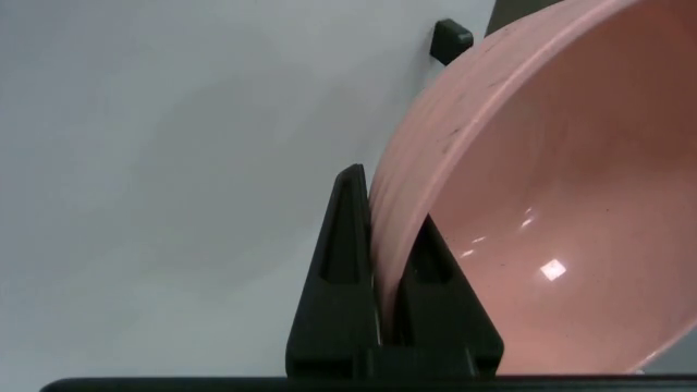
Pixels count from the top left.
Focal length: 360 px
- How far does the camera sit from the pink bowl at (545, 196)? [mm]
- 155 mm
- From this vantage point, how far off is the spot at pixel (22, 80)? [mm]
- 143 mm
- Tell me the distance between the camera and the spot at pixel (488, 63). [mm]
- 82 mm
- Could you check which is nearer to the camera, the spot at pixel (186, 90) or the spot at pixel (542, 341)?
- the spot at pixel (542, 341)
